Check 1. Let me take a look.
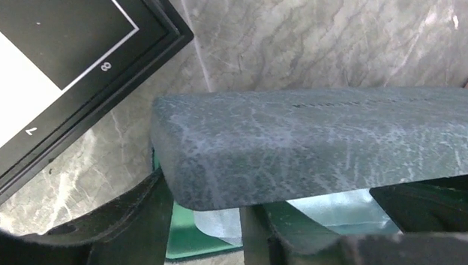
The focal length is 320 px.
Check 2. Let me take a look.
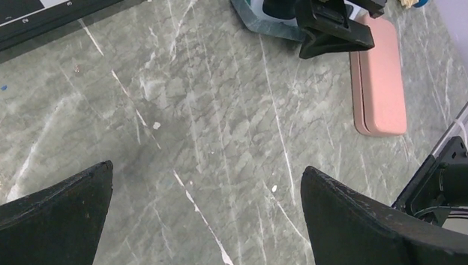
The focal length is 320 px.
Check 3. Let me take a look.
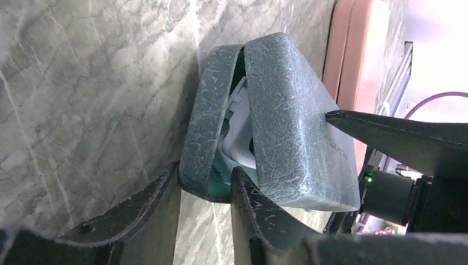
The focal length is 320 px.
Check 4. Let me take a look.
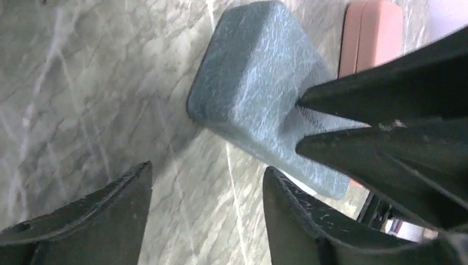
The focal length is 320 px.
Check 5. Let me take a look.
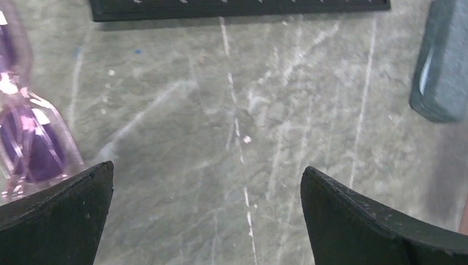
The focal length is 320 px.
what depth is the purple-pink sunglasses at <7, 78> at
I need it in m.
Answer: 0.197 metres.
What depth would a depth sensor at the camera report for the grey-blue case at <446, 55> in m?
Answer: 0.395 metres.
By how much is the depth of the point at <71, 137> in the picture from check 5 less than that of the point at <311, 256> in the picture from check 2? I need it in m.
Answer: 0.137 metres.
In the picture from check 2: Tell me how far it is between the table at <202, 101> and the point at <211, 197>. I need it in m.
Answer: 0.093 metres.
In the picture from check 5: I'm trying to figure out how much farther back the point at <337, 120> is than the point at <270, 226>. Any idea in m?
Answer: 0.046 metres.
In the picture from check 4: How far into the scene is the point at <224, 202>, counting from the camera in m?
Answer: 0.199 metres.
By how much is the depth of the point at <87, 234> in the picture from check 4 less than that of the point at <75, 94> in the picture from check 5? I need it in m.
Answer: 0.148 metres.
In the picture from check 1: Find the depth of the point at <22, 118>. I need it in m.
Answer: 0.111 metres.
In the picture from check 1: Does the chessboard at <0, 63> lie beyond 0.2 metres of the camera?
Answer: Nope.
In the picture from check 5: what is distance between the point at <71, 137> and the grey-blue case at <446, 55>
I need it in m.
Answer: 0.417 metres.
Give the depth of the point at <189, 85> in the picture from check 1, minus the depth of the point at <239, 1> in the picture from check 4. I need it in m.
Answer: -0.029 metres.
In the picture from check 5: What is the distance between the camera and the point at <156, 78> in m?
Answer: 0.254 metres.
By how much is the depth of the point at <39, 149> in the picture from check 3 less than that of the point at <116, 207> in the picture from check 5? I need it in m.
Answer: 0.138 metres.
